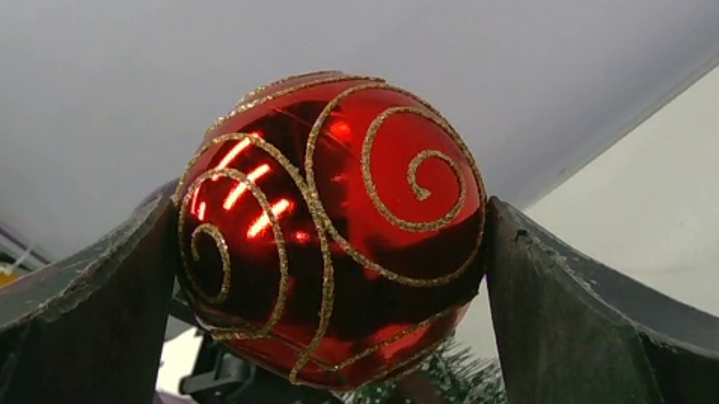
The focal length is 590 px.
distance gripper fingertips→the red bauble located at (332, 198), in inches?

My estimate: 1.4 inches.

